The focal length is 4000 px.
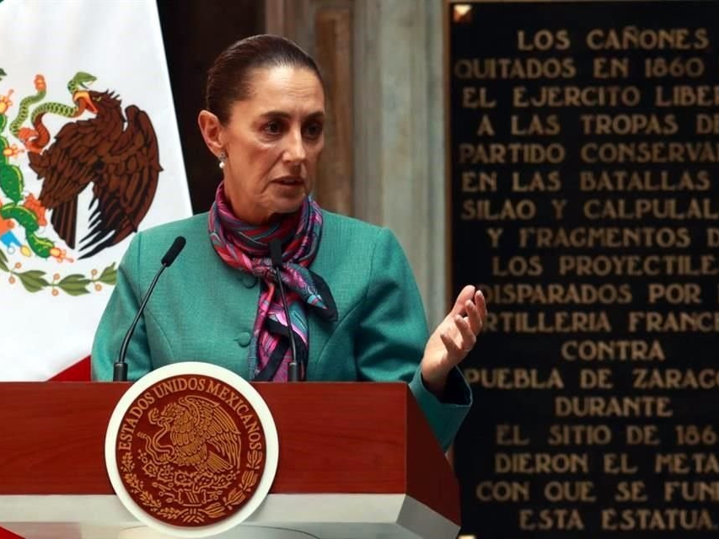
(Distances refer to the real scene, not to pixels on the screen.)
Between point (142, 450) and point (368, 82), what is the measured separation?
872 cm

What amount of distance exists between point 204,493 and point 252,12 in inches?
341

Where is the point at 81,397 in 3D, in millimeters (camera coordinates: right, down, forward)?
(-424, 196, 6103)

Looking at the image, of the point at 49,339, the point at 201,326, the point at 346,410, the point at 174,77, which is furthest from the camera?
the point at 174,77

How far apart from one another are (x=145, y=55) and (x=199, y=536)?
6.05 metres

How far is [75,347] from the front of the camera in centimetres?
1154

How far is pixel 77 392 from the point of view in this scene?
609cm

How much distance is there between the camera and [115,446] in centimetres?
604

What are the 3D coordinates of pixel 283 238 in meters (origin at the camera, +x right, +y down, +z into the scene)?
(-0.14, -0.06, 7.42)

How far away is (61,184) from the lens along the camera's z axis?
11.8 metres

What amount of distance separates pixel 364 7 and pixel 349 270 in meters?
7.33

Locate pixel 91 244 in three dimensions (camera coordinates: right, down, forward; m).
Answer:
(-0.78, -0.07, 11.64)

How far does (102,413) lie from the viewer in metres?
6.08

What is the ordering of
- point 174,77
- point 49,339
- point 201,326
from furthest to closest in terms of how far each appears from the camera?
1. point 174,77
2. point 49,339
3. point 201,326

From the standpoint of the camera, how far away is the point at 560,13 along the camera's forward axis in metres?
15.0

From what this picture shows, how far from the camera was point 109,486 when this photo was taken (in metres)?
6.03

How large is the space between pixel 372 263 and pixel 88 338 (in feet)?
13.7

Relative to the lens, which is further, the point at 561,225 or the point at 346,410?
the point at 561,225

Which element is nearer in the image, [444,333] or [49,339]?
[444,333]

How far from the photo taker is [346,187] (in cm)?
1468

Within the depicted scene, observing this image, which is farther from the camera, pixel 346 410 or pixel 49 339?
pixel 49 339

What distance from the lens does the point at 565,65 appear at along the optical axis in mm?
14981

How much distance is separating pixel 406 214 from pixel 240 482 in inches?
340
